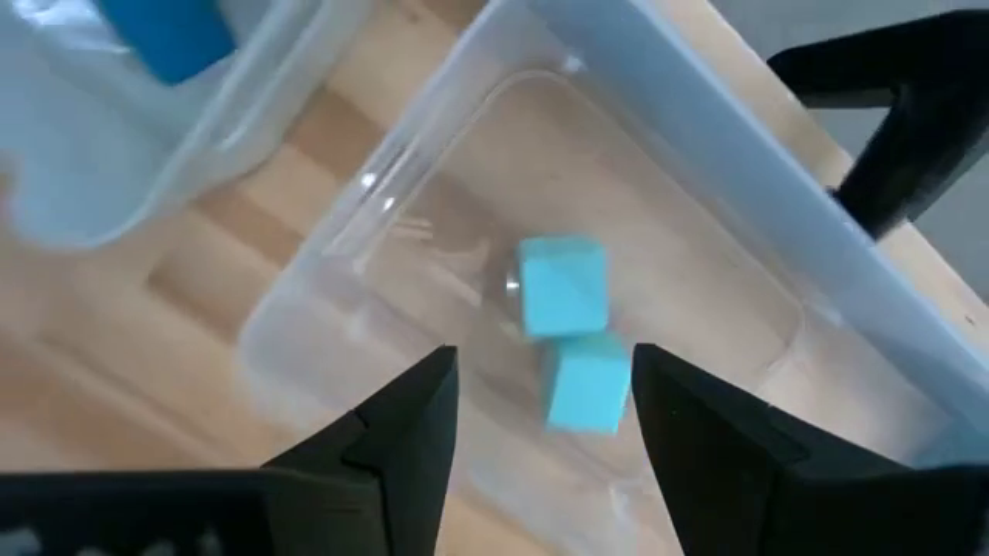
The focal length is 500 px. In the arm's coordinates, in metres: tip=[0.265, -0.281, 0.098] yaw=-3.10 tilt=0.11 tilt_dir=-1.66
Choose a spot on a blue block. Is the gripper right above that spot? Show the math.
Blue block: at (561, 261)
Spot straight below the gripper: (531, 283)
Error right in the picture ≈ 0.010 m
Error up in the picture ≈ 0.008 m
Picture right, in the arm's axes = (cos(yaw), sin(yaw)) = (cos(-3.10), sin(-3.10)) = (-0.999, -0.042)
Picture up, in the arm's axes = (-sin(yaw), cos(yaw)) = (0.042, -0.999)
Move = error right × picture right + error up × picture up = 0.010 × (-0.999, -0.042) + 0.008 × (0.042, -0.999) = (-0.010, -0.008) m
Target = tip + move = (0.265, -0.281) + (-0.010, -0.008) = (0.255, -0.289) m
Length of the move = √((-0.010)² + (-0.008)²) = 0.013 m
Lined up (within 0.02 m)? 0.013 < 0.02, so yes
